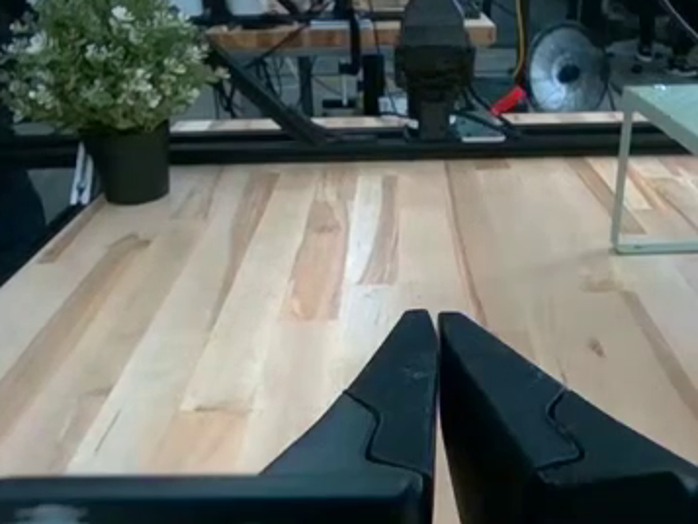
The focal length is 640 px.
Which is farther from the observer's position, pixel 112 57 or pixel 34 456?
pixel 112 57

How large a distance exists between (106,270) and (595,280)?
399mm

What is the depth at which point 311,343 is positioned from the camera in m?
0.438

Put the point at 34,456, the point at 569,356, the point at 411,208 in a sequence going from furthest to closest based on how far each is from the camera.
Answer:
the point at 411,208 > the point at 569,356 > the point at 34,456

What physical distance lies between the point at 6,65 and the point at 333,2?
1.390 meters

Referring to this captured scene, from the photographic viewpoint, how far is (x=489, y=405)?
74 mm

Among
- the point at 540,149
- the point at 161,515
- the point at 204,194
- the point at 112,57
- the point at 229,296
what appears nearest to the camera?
the point at 161,515

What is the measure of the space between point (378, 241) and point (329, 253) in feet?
0.152

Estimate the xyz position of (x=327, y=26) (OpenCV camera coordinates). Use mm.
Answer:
(-57, -640, 1708)

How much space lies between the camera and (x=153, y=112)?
0.587 m

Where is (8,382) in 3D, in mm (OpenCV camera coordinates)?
(-215, 76, 417)

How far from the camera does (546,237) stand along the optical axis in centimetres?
55.8

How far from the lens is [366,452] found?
62 mm

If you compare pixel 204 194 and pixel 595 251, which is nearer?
pixel 595 251

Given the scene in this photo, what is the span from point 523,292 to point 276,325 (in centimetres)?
18.5

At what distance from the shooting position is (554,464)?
0.060 m

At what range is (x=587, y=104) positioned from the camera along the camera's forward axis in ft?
11.500

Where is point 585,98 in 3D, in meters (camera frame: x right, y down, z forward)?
(1.347, -0.928, 3.509)

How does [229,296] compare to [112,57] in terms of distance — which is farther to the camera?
[112,57]

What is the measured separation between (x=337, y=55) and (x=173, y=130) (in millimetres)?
1013

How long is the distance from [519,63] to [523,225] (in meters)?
3.459

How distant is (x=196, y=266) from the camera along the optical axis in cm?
54.3

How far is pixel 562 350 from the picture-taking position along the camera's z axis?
0.413 metres
